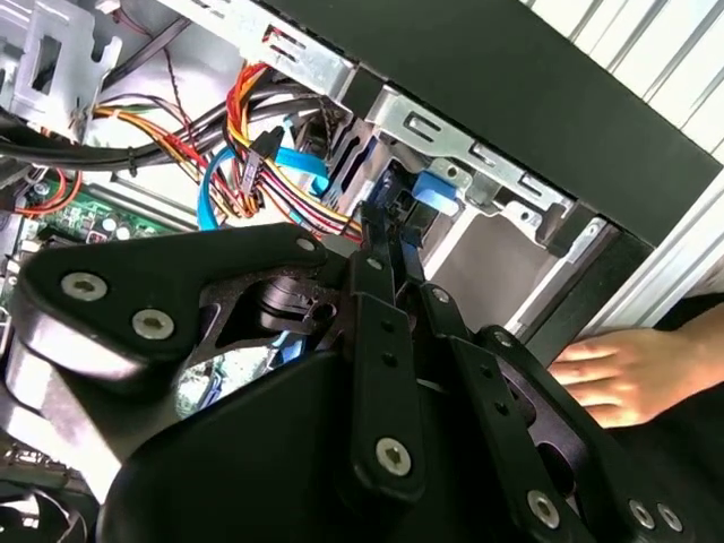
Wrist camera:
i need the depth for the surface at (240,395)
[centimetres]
Depth: 7.1 centimetres.
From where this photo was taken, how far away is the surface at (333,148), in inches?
Its depth is about 9.6 inches.
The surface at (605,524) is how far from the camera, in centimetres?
Its depth is about 7.8 centimetres.
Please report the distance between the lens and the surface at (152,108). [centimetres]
Looks like 25.9 centimetres.
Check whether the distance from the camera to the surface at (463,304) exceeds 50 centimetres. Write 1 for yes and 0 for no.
0
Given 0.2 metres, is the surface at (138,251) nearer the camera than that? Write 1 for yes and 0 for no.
1
